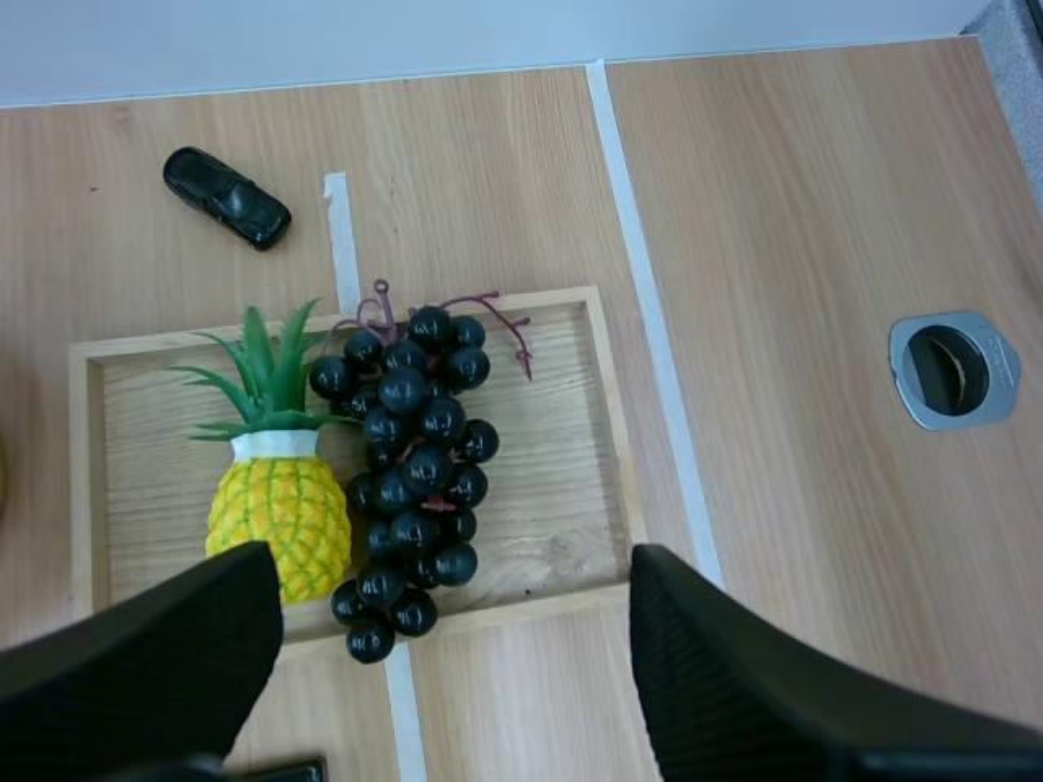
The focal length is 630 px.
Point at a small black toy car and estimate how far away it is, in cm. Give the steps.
Pixel: (228, 199)
Edge pixels: (168, 159), (285, 235)
Apparent size = √((285 − 168)² + (235 − 159)²) = 140 px
True size ≈ 7.0 cm
Depth = focal length × true size ÷ apparent size = 630 × 7.0 ÷ 140 = 31.5 cm
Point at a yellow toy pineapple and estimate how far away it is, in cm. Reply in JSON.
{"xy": [279, 496], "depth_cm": 25.7}
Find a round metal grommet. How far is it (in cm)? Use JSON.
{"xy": [957, 369], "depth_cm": 37.4}
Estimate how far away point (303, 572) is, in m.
0.255
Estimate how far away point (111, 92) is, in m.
0.350
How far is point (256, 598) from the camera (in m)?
0.109
